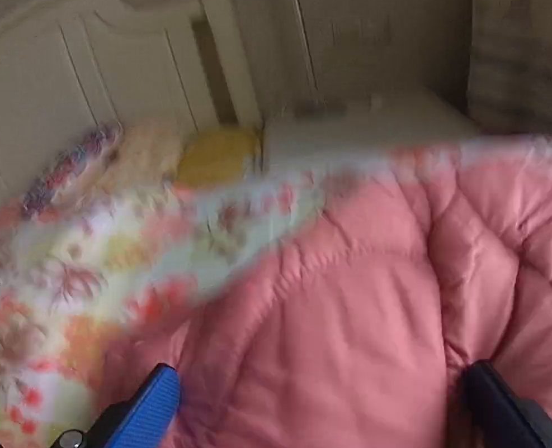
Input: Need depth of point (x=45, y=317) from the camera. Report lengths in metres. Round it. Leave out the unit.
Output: 0.27
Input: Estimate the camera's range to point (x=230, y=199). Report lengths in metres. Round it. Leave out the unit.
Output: 0.41
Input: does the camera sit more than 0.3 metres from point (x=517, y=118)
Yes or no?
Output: yes
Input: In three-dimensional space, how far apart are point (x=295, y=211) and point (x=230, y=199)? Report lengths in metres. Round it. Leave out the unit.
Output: 0.09
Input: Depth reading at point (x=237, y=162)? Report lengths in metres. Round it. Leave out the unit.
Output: 0.85
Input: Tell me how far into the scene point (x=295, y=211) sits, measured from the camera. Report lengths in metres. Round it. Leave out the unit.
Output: 0.36
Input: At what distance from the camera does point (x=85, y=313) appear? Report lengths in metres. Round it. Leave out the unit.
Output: 0.29
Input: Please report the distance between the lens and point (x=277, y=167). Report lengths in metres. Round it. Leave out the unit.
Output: 0.76
